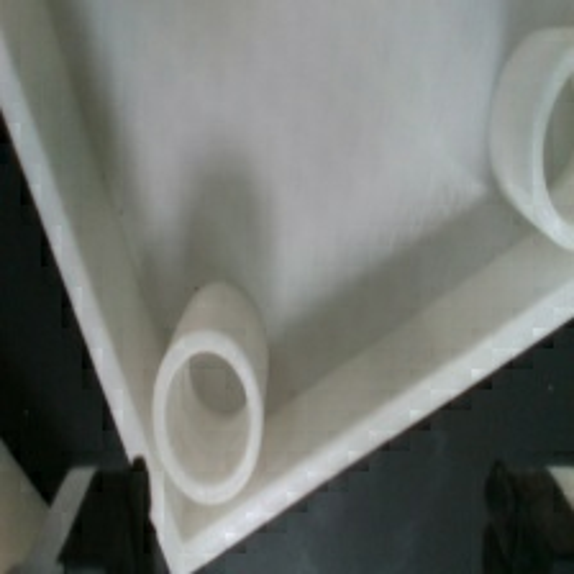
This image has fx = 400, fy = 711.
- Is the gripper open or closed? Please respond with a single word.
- Open
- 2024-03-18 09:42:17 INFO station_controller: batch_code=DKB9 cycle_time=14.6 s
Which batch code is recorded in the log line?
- The recorded batch code is DKB9.
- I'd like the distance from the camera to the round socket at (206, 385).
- The camera is 14.5 centimeters from the round socket at (206, 385).
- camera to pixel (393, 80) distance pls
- I'd estimate 12.9 centimeters.
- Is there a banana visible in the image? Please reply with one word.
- No
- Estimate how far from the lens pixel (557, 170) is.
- 13.3 centimeters from the camera.
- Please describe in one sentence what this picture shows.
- The picture shows two white, hollow cylindrical pieces in a shallow white tray on a dark surface, with parts of a gripper visible at the lower edge.
